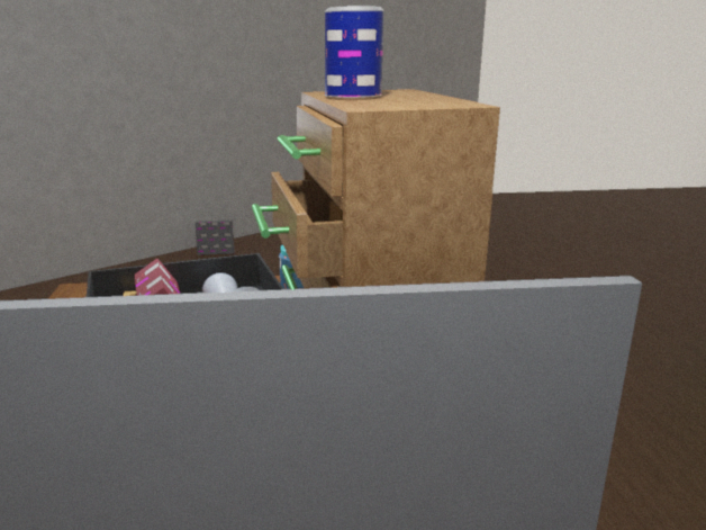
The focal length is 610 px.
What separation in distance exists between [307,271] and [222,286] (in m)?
0.62

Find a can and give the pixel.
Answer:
(353, 53)

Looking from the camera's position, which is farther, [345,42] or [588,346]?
[345,42]

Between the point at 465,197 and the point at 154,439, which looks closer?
the point at 154,439

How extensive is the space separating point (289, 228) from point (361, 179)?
5.15 inches

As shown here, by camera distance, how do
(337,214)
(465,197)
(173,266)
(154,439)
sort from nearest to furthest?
(154,439), (465,197), (337,214), (173,266)

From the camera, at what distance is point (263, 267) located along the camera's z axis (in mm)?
1426

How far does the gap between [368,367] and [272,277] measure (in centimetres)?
74.1

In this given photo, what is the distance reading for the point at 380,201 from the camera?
68.1cm

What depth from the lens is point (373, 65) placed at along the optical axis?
0.77 m

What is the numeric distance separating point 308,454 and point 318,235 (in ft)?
0.79

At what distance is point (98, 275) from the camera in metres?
1.36

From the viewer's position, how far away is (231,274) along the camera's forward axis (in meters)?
1.48

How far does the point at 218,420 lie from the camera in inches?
24.78

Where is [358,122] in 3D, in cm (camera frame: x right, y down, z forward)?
(0.5, -15.1, 64.5)

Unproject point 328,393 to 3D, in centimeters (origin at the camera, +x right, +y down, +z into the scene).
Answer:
(-2.6, 13.4, 63.7)

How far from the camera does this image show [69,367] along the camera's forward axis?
58.4cm

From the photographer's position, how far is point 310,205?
0.93 m
